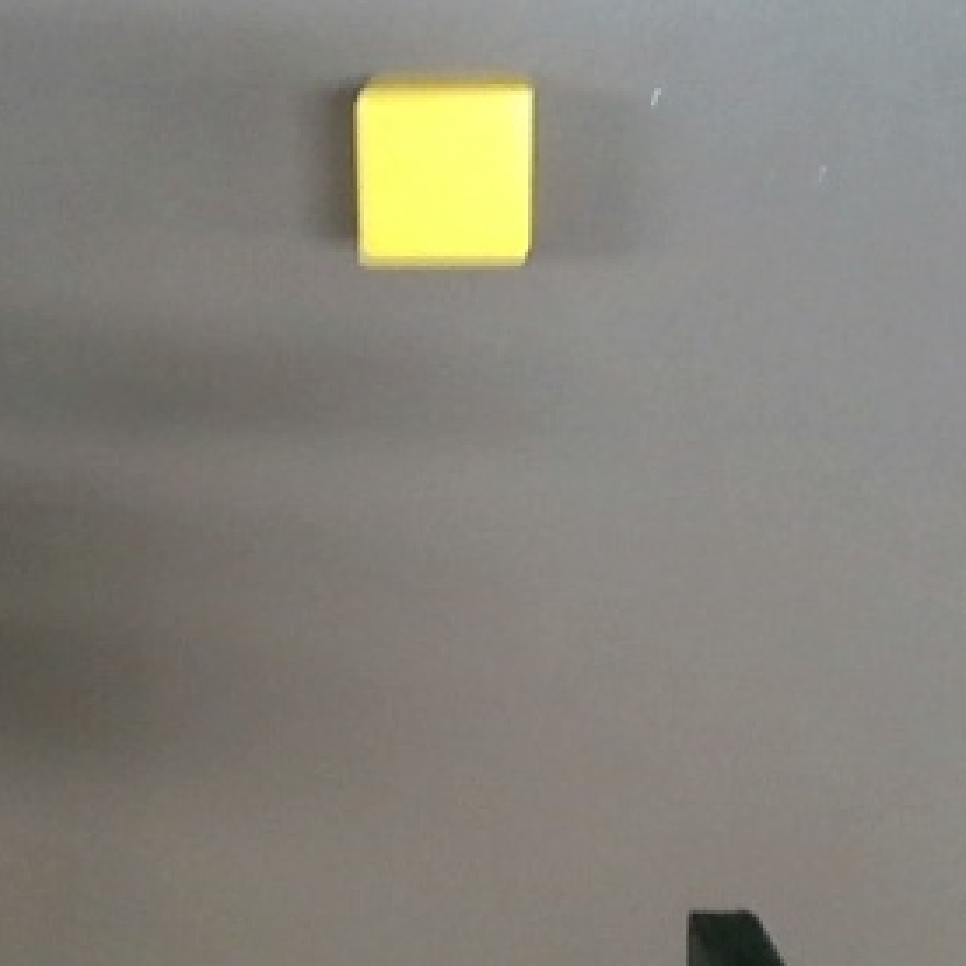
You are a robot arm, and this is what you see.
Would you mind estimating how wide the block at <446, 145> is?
About 5.0 centimeters, judging by the image.

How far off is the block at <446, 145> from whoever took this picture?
The block at <446, 145> sits about 39.0 centimeters away.

